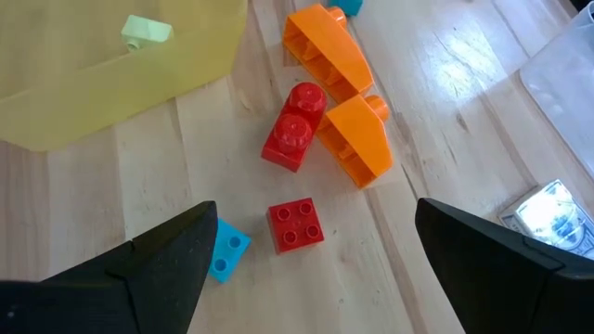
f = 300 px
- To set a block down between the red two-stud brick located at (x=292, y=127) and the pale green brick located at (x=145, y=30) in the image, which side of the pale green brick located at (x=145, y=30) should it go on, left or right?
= right
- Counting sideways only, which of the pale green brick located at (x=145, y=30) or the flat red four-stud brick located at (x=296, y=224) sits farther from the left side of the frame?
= the flat red four-stud brick
